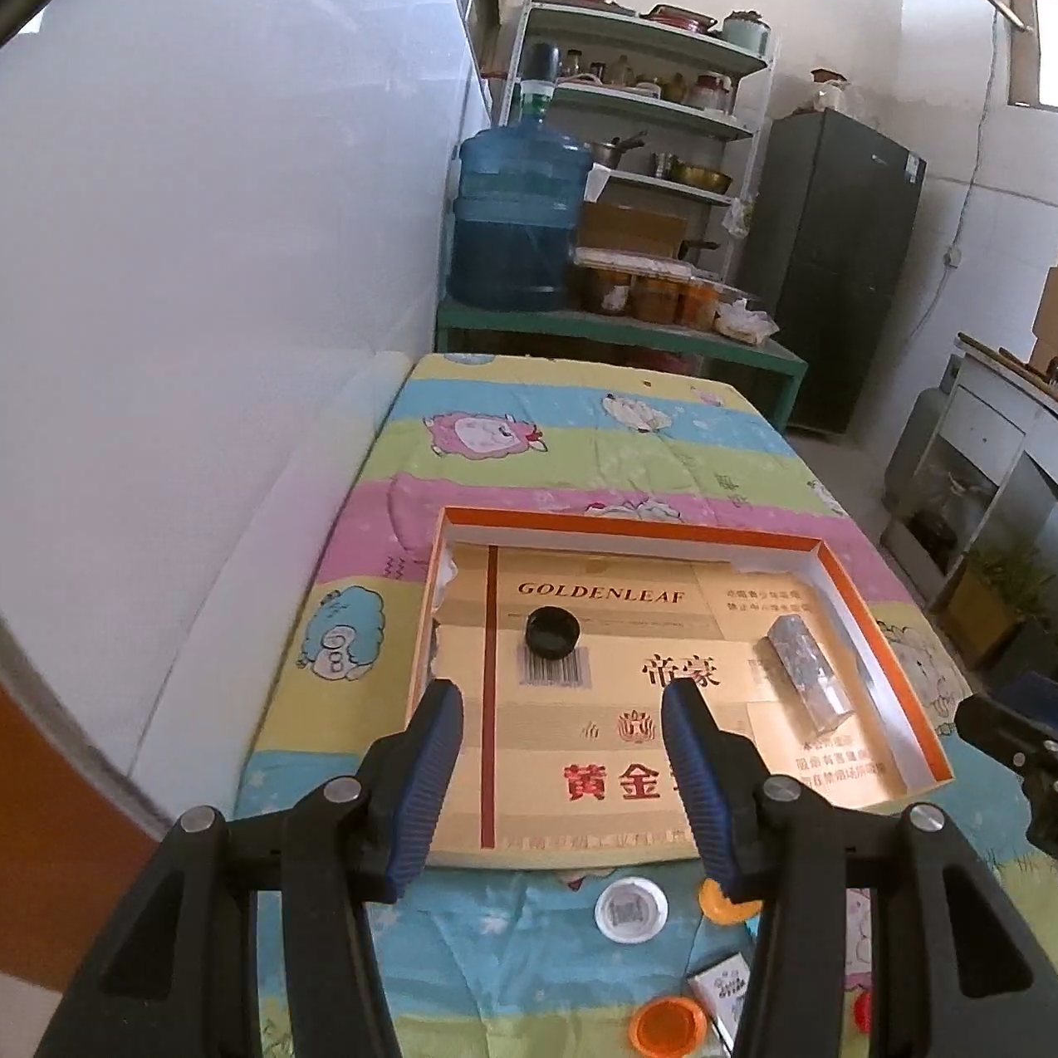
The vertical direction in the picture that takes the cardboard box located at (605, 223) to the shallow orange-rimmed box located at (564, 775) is down.
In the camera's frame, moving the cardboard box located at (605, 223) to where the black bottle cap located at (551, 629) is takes 9.7 cm to the left, 75.9 cm down and 64.0 cm back.
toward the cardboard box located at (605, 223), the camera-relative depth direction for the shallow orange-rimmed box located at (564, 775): farther
